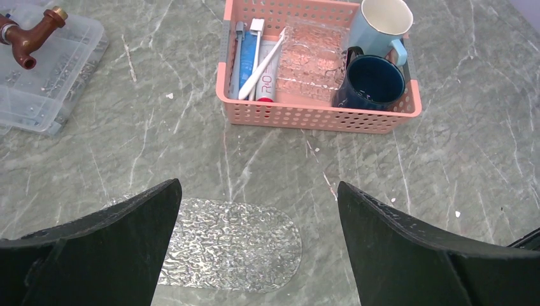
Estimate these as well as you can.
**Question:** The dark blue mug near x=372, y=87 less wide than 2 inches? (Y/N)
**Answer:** N.

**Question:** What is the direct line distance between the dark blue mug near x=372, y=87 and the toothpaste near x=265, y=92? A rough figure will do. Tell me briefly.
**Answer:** Roughly 7 inches in a straight line.

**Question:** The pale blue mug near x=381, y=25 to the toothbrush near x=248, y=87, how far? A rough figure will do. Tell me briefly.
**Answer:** ~9 inches

